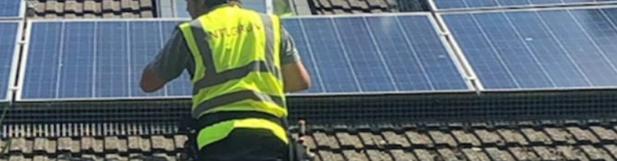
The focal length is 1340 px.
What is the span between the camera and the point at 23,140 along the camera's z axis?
23.6 ft

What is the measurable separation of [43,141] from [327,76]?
5.42 ft

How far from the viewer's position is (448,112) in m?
7.67

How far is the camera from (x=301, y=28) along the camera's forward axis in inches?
329

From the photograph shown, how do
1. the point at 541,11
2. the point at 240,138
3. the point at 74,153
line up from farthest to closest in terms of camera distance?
the point at 541,11, the point at 74,153, the point at 240,138

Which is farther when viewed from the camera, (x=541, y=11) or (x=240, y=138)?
(x=541, y=11)

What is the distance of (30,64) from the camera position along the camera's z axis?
7628 mm

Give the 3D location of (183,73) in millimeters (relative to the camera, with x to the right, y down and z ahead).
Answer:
(-694, -36, 7392)

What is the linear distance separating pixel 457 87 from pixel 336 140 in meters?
0.78

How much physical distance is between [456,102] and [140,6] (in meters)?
2.74

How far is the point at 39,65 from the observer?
7.63m

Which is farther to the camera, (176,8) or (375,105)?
(176,8)

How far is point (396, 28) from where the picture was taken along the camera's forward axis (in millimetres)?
8436

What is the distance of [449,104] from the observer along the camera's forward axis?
7.66 metres

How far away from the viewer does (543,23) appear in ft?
28.2

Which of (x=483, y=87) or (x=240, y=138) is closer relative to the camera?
(x=240, y=138)

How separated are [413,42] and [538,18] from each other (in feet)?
3.23

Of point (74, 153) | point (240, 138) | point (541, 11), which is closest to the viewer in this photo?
point (240, 138)

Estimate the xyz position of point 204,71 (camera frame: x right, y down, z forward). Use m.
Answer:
(-0.46, -0.04, 5.93)

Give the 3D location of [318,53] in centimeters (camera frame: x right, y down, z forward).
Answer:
(6, -16, 798)

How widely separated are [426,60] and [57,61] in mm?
2156

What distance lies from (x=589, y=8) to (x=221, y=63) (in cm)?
372

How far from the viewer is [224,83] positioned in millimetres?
5822
